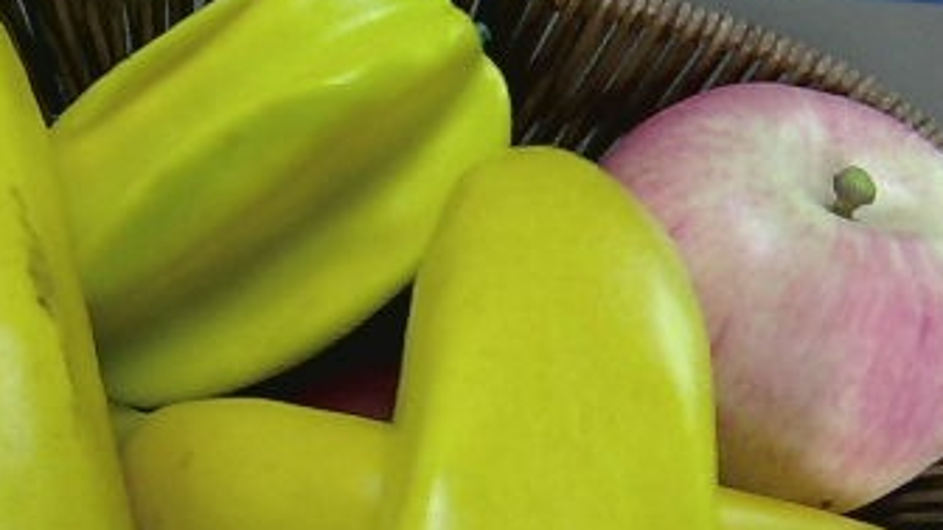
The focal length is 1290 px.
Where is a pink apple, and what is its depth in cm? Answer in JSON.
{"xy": [863, 321], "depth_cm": 21.3}
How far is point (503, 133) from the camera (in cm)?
23.4
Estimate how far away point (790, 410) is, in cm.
21.7
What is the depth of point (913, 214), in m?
0.22
